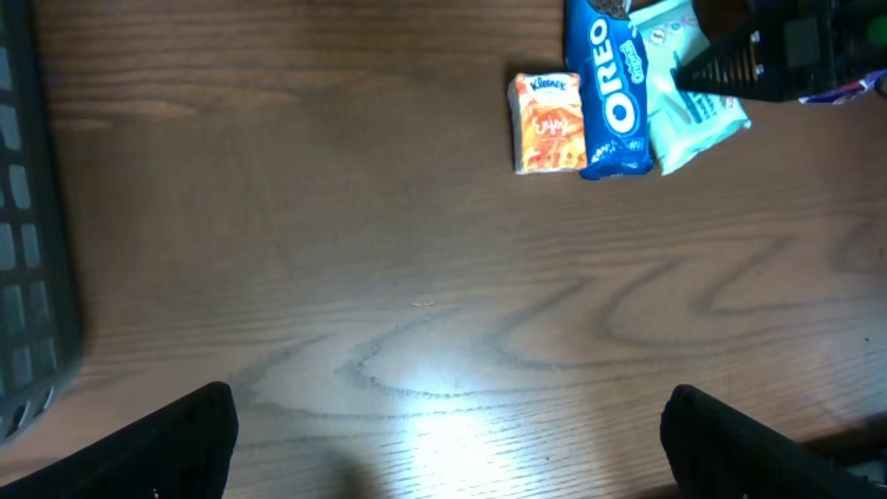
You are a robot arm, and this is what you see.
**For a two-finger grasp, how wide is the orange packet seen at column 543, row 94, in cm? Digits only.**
5.4

